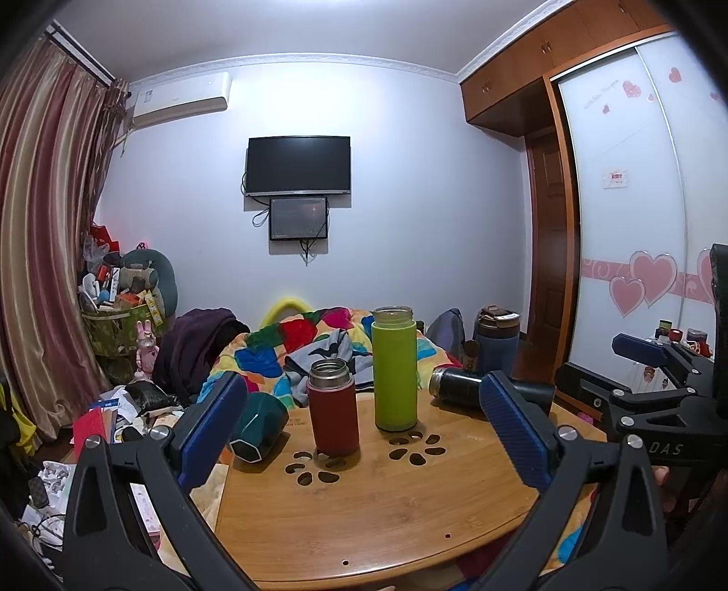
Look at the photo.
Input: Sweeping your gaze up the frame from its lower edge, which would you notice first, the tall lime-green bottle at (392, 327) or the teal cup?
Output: the teal cup
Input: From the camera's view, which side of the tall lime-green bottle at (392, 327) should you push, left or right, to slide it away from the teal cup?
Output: left
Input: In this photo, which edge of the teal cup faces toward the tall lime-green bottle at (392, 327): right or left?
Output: right
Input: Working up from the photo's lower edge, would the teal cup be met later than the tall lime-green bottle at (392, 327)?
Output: no
